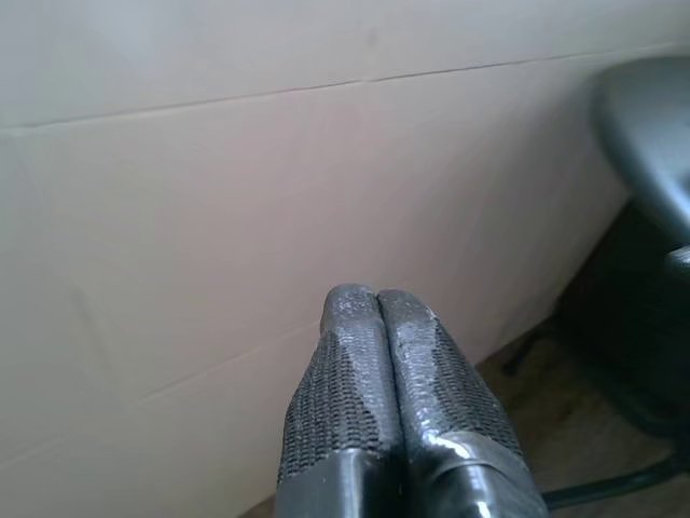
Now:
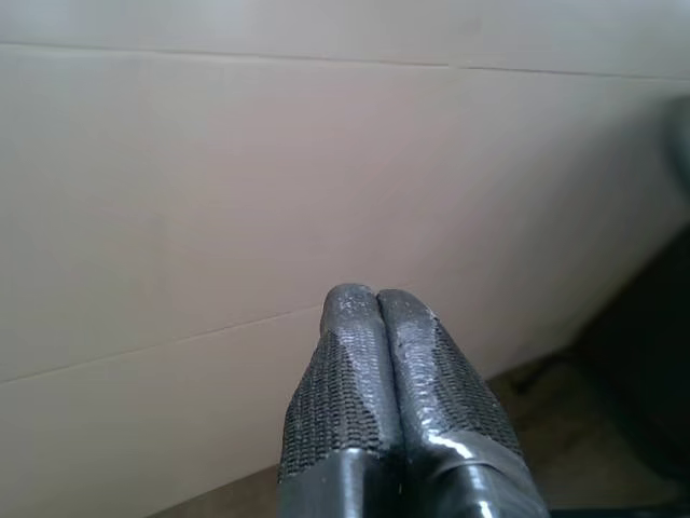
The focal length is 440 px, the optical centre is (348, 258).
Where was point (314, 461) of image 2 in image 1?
on the gripper
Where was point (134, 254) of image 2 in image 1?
[4, 363]
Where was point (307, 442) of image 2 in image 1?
on the gripper
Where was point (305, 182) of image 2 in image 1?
[164, 248]
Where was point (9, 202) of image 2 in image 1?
out of view
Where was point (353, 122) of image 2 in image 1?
[191, 184]
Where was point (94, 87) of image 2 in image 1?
out of view
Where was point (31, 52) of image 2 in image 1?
out of view
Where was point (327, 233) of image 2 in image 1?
[205, 284]
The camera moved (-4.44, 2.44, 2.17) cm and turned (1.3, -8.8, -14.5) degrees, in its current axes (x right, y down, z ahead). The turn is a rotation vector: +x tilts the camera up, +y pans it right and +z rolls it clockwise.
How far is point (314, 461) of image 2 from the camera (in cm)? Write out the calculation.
Same point in image 1: it moves with the camera, so can't triangulate
Estimated depth ≈ 5.6 cm
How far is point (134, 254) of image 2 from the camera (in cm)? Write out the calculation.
Same point in image 1: (4, 363)
Lens distortion: small
Corrected for the turn = (4, 363) rotated by (-1.3, 8.8, 14.5) degrees = (86, 289)
Disparity in x = 86 - 134 = -48 px
Pixels from centre = 86 - 348 = -262 px
Depth = (focal length × move right - pixels from centre × move ahead) / disparity = (440 × (-4.44) - (-262) × 2.17) / (-48) = (-1953.6 - (-568.54)) / (-48) = -1385.06 / (-48) = 28.9 cm
